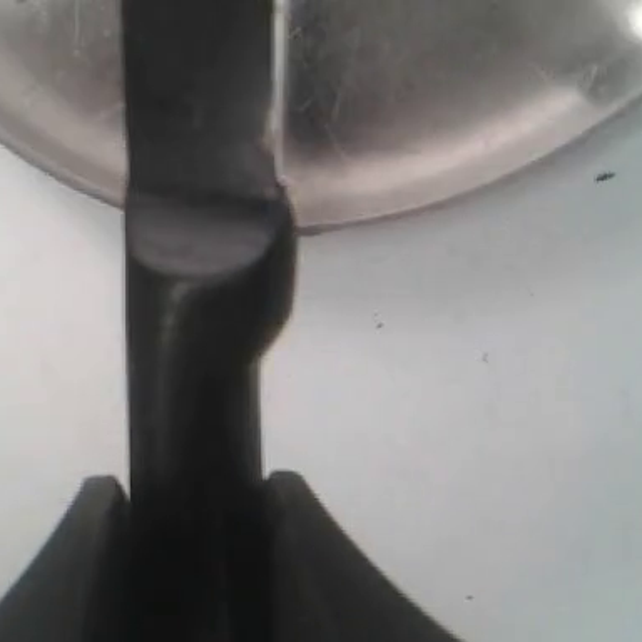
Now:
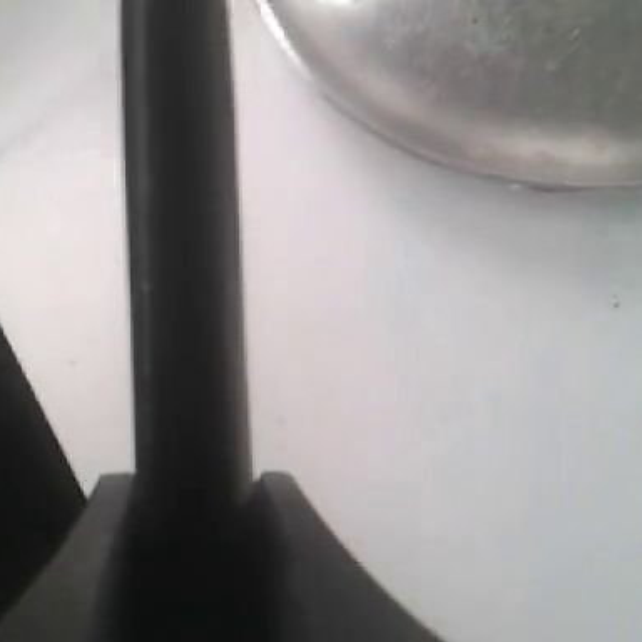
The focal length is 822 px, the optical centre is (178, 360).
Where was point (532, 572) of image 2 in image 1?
hidden
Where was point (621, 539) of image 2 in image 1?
[427, 559]
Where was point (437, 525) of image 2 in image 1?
hidden
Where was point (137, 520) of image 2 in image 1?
on the gripper
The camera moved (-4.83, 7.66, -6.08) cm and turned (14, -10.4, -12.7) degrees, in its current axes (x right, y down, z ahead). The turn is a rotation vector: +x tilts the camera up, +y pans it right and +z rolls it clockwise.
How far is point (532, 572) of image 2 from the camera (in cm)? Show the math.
In image 1: hidden, so can't triangulate
Depth by eye ≈ 27.7 cm
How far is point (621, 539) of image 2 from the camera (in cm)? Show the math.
In image 1: (427, 559)
Lens distortion: small
With the camera's turn undone = (427, 559) rotated by (-14, 10.4, 12.7) degrees = (553, 895)
Shift in y = 895 - 539 = 356 px
Pixels from centre = 895 - 360 = 535 px
Depth = (focal length × move down - pixels from centre × move ahead) / shift = (822 × 7.66 - 535 × (-6.08)) / 356 = (6296.52 - (-3252.8)) / 356 = 9549.32 / 356 = 26.8 cm
